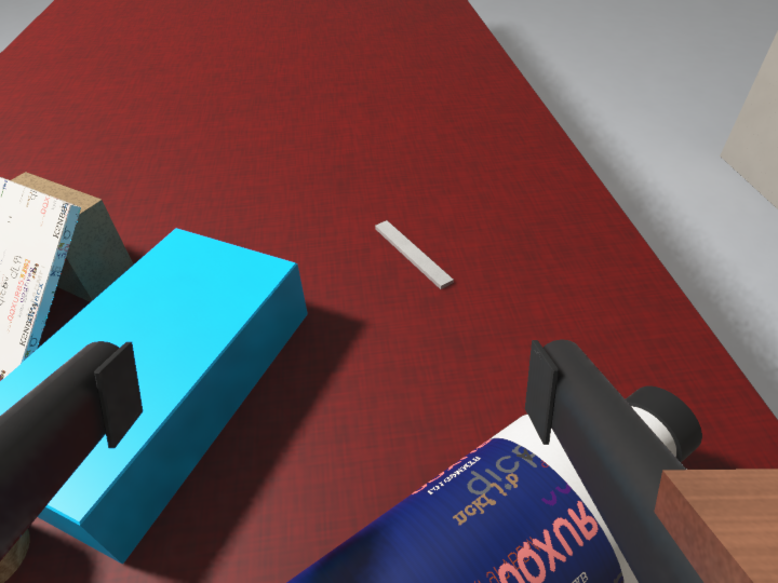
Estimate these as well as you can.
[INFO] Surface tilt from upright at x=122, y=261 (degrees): 0
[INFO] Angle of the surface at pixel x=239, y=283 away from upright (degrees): 90
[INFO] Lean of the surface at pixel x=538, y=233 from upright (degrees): 90
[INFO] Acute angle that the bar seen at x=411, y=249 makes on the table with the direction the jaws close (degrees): 57
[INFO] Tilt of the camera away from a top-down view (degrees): 45
